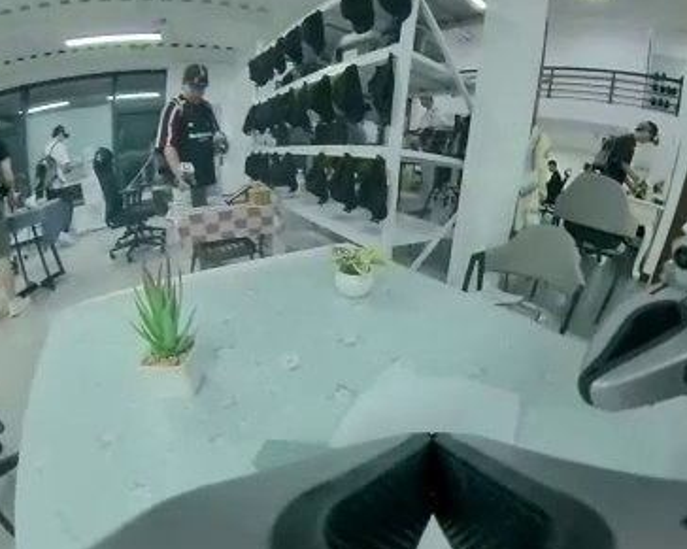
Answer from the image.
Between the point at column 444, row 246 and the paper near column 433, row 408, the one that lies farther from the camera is the point at column 444, row 246.
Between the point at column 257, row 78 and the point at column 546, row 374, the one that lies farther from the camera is the point at column 257, row 78.
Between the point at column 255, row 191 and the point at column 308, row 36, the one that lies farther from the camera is the point at column 255, row 191.
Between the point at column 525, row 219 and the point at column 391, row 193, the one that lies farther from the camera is the point at column 525, row 219.
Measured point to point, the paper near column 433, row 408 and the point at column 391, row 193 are 106 cm apart.
